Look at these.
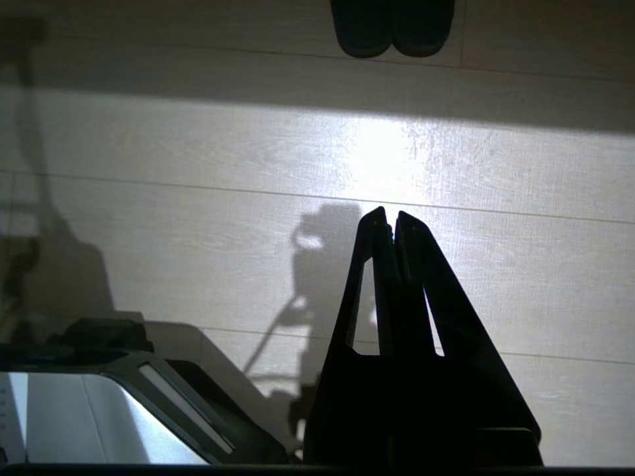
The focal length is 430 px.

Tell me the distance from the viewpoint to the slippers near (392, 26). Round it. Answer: Approx. 22 inches.
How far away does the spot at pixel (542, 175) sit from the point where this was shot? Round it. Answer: Approx. 22 inches.
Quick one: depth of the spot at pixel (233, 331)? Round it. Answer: Approx. 24 inches.
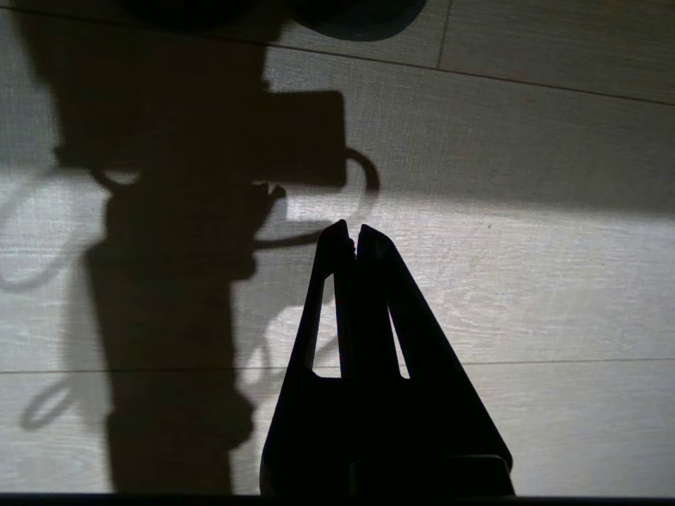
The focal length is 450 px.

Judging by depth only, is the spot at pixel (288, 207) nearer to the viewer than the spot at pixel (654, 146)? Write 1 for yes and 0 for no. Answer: 1
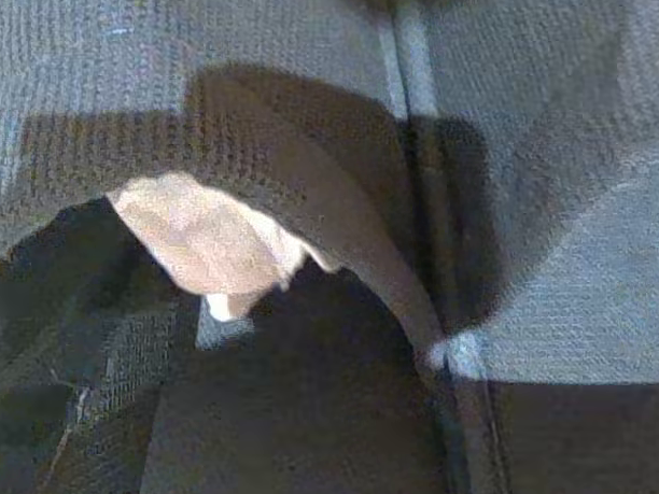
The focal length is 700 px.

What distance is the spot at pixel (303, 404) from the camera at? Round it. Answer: Approx. 5 inches.
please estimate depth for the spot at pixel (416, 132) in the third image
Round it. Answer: Approx. 5 inches.
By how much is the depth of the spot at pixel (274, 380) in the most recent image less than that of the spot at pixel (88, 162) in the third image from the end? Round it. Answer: 20 inches.
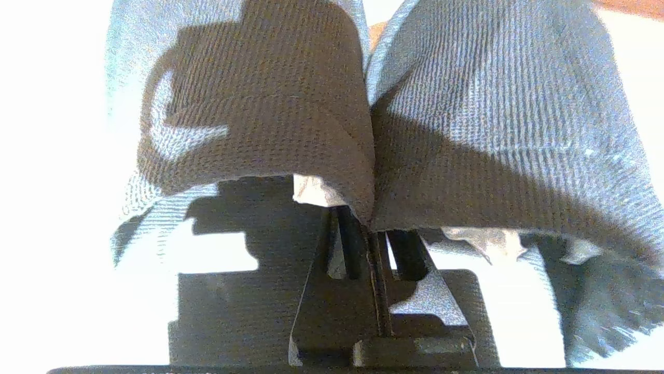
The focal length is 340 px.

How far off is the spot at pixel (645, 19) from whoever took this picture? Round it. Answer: Approx. 14 inches.
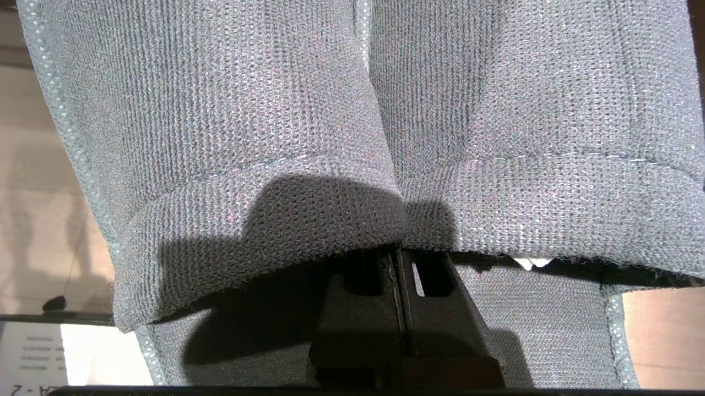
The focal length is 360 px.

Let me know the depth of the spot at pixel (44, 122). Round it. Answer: Approx. 28 inches.
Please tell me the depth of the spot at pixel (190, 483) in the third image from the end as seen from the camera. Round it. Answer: Approx. 5 inches.
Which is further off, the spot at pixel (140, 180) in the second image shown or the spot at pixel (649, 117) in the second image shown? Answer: The spot at pixel (649, 117) in the second image shown.
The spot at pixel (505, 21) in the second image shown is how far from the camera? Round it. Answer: Approx. 10 inches.
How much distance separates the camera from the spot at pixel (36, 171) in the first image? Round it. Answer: Approx. 25 inches.
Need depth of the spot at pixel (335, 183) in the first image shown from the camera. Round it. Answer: Approx. 24 inches.
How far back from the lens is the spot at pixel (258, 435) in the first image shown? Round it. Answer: Approx. 22 inches.
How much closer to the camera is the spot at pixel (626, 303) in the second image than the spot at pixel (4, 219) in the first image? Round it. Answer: 11 inches.
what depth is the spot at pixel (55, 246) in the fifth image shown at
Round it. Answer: Approx. 26 inches.
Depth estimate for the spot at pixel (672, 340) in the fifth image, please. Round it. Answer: Approx. 25 inches.
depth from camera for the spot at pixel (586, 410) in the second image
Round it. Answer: Approx. 16 inches.
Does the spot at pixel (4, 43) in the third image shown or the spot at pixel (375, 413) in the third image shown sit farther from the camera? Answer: The spot at pixel (375, 413) in the third image shown.
